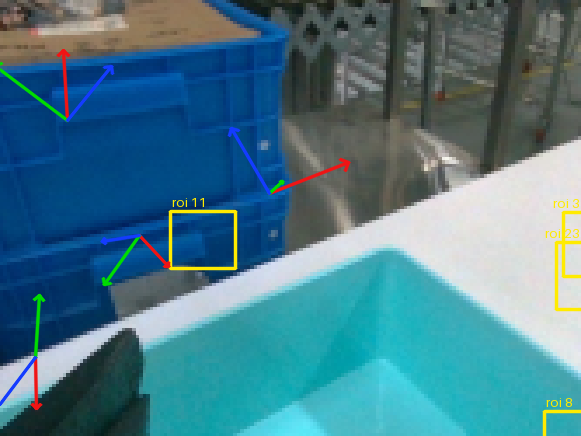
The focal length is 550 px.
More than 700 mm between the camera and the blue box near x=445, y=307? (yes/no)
No.

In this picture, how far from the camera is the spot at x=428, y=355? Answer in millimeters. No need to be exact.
370 mm.

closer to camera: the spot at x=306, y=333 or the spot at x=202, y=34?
The spot at x=306, y=333.

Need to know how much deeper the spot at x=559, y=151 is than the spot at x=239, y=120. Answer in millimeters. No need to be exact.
236 mm.

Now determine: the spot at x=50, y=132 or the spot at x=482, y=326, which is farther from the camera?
The spot at x=50, y=132.

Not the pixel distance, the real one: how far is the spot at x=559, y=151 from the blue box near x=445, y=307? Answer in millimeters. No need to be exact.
531 mm.

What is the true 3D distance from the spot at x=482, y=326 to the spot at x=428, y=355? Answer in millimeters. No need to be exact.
62 mm.

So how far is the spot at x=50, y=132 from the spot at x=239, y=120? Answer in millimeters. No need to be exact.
164 mm.

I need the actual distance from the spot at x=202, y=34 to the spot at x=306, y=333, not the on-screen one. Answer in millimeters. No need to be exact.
345 mm.

